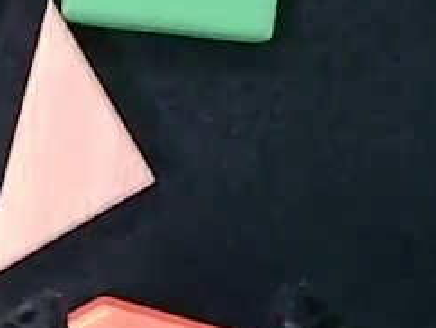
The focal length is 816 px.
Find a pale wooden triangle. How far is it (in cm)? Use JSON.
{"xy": [60, 146], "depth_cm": 14.0}
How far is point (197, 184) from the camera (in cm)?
15.0
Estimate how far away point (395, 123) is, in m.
0.15
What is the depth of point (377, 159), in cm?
15.2
